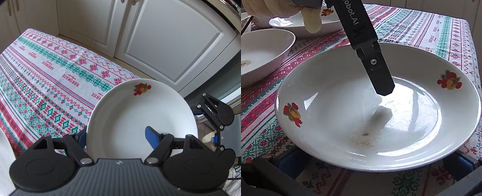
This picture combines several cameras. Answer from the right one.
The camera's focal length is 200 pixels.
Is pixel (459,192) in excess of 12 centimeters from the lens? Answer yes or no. No.
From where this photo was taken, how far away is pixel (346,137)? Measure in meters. Looks like 0.155 meters.
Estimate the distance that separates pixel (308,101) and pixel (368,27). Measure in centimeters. Somewhere around 9.5 centimeters.
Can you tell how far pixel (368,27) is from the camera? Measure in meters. Around 0.143 meters.
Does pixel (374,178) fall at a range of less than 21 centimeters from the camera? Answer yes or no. Yes.
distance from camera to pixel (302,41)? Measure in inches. Around 14.1 inches.
